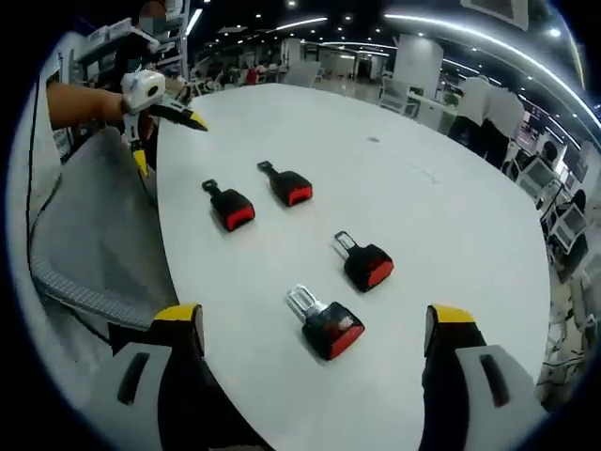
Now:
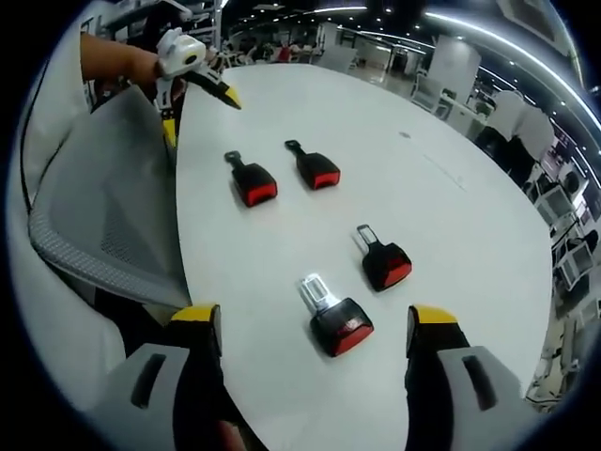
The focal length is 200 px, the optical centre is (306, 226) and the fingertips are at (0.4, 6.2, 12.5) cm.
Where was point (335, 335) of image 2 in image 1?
[327, 339]
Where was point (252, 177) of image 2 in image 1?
[229, 202]
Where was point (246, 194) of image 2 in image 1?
[226, 220]
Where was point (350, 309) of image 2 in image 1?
[339, 313]
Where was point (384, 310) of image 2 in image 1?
[372, 309]
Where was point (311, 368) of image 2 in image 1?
[307, 373]
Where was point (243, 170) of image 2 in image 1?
[221, 197]
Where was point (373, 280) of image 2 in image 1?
[357, 282]
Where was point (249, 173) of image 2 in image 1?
[226, 199]
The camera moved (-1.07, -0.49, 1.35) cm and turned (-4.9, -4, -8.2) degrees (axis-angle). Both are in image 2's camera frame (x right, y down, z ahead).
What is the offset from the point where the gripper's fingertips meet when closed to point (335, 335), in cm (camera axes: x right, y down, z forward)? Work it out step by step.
Same point in image 1: (327, 339)
Lens distortion: significant, but it mostly cancels in the depth
Without the rotation = (327, 339) rotated by (4.9, 4, 8.2) degrees = (325, 321)
Shift in y = 321 - 335 = -14 px
Pixels from centre = 321 - 226 = 95 px
Depth = (focal length * move down - pixels from centre * move ahead) / shift = (200 * (-0.49) - 95 * 1.35) / (-14) = (-98 - 128.25) / (-14) = -226.25 / (-14) = 16.2 cm
Right of the camera: about 2.6 cm
Down from the camera: about 10.0 cm
From the fingertips = (right, down, depth) - fingertips = (2.6, 10.0, 16.2) - (0.4, 6.2, 12.5) = (2.2, 3.8, 3.7) cm
Is that point where the fingertips would close? no
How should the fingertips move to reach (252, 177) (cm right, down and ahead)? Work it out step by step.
Same point in image 1: (229, 202)
Lens distortion: small
Without the rotation = (229, 202) rotated by (4.9, 4, 8.2) degrees = (249, 176)
Shift in x = 249 - 252 = -3 px, too small to triangulate
Depth: about 27.1 cm
Right of the camera: about -7.7 cm
Down from the camera: about -7.0 cm
From the fingertips = (right, down, depth) - fingertips = (-7.7, -7.0, 27.1) - (0.4, 6.2, 12.5) = (-8.1, -13.2, 14.6) cm
Is that point where the fingertips would close? no
